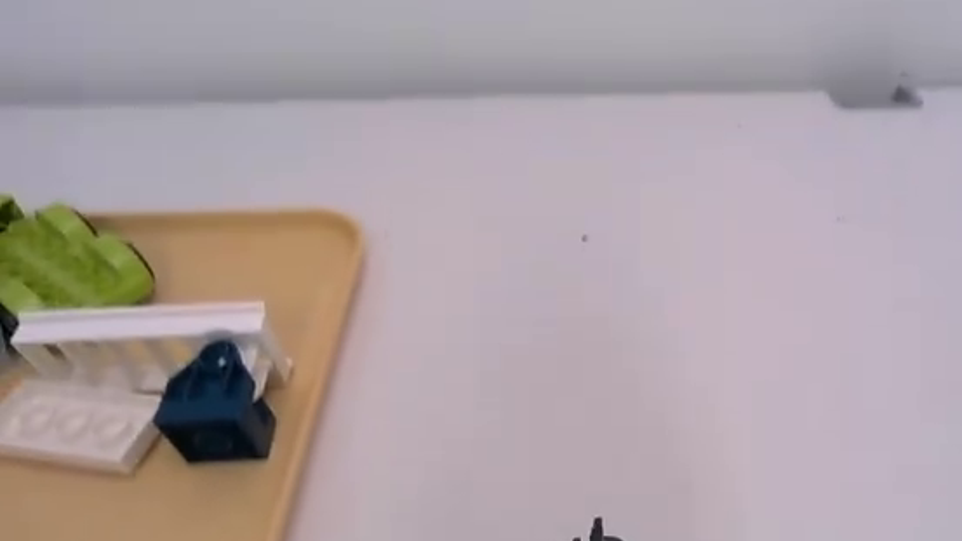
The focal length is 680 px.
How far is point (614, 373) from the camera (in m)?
0.310
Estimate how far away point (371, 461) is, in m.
0.275
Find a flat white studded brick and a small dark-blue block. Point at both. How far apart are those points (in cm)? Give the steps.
Flat white studded brick: at (72, 425), depth ≈ 26.8 cm
Small dark-blue block: at (216, 407), depth ≈ 25.0 cm
Offset across the image ≈ 6.9 cm
Depth offset = 26.8 - 25.0 = 1.8 cm
Distance = sqrt(offset across the image^2 + depth offset^2) = sqrt(6.9^2 + 1.8^2) = 7.1 cm
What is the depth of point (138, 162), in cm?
43.4
